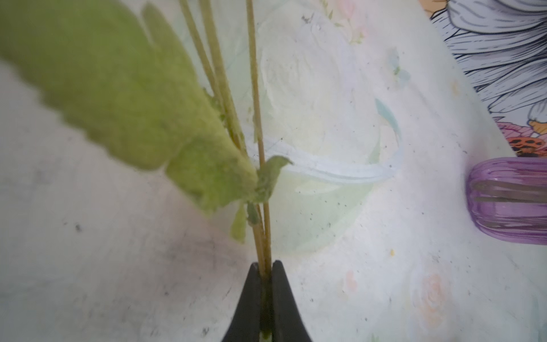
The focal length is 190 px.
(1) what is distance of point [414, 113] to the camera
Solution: It's roughly 231 millimetres from the lens.
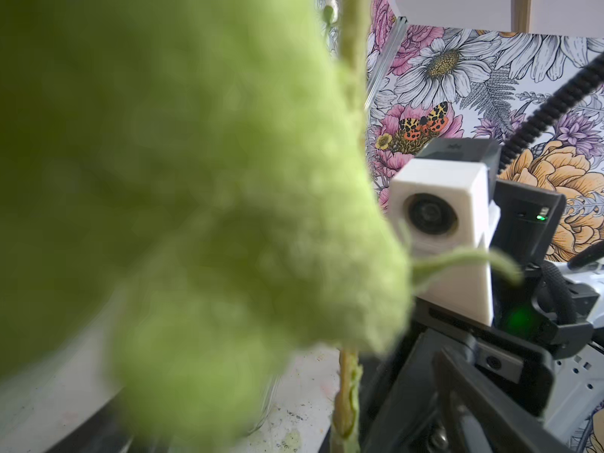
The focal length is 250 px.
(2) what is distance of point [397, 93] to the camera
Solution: It's roughly 903 millimetres from the lens.
